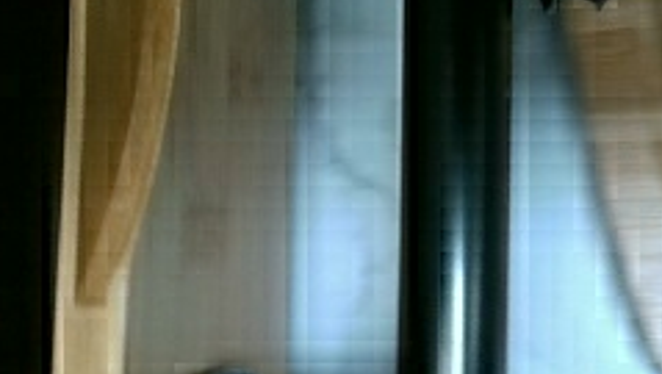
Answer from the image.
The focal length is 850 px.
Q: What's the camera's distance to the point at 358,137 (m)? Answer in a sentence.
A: Relative to the camera, the point at 358,137 sits at a depth of 0.244 metres.
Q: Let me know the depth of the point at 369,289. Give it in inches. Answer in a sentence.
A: From the viewpoint of this photo, the point at 369,289 is 9.6 inches away.
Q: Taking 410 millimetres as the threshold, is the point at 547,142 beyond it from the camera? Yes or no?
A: no
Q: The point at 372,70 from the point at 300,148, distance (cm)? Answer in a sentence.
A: The Euclidean distance from the point at 372,70 to the point at 300,148 measures 3.1 centimetres.
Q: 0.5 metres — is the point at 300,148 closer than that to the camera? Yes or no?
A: yes
